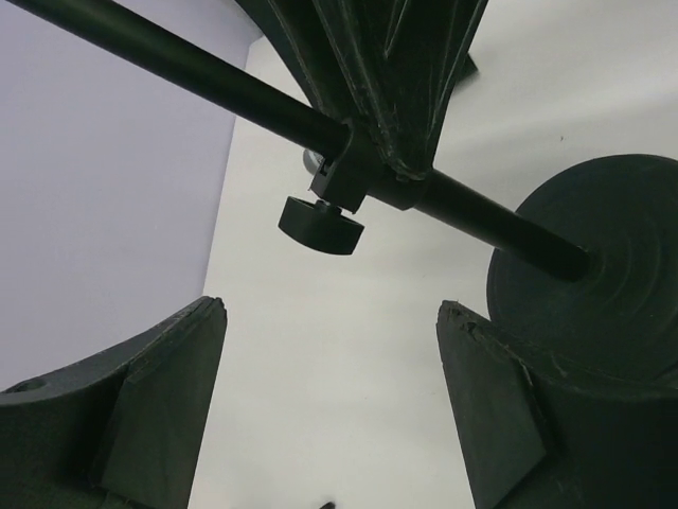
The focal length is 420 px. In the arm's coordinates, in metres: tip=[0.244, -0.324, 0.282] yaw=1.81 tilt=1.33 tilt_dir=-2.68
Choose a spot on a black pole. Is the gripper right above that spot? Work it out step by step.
Black pole: pixel (102, 21)
Where the gripper would land: (549, 365)
Gap right in the picture: about 0.006 m (measured in the arm's xy plane; from this camera angle, the point appears left of the landing spot)
Gap up in the picture: about 0.055 m
Picture right, in the arm's axes = (cos(yaw), sin(yaw)) = (cos(1.81), sin(1.81)) = (-0.237, 0.972)
Picture up, in the arm's axes = (-sin(yaw), cos(yaw)) = (-0.972, -0.237)
Move = gap right * picture right + gap up * picture up = 0.006 * (-0.237, 0.972) + 0.055 * (-0.972, -0.237) = (-0.055, -0.007) m
Target = tip + move = (0.244, -0.324) + (-0.055, -0.007) = (0.189, -0.331) m
Length of the move = sqrt((-0.055)^2 + (-0.007)^2) = 0.055 m
Lined up (within 0.02 m)? 0.055 >= 0.02, so no
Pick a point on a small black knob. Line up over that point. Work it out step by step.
Small black knob: pixel (319, 227)
Where the gripper would land: (549, 365)
Gap right in the picture: about 0.012 m (measured in the arm's xy plane; from this camera angle, the point appears left of the landing spot)
Gap up in the picture: about 0.022 m
Picture right, in the arm's axes = (cos(yaw), sin(yaw)) = (cos(1.81), sin(1.81)) = (-0.237, 0.972)
Picture up, in the arm's axes = (-sin(yaw), cos(yaw)) = (-0.972, -0.237)
Move = gap right * picture right + gap up * picture up = 0.012 * (-0.237, 0.972) + 0.022 * (-0.972, -0.237) = (-0.024, 0.006) m
Target = tip + move = (0.244, -0.324) + (-0.024, 0.006) = (0.220, -0.318) m
Length of the move = sqrt((-0.024)^2 + 0.006^2) = 0.025 m
Lined up to begin with (within 0.02 m)? 0.025 >= 0.02, so no
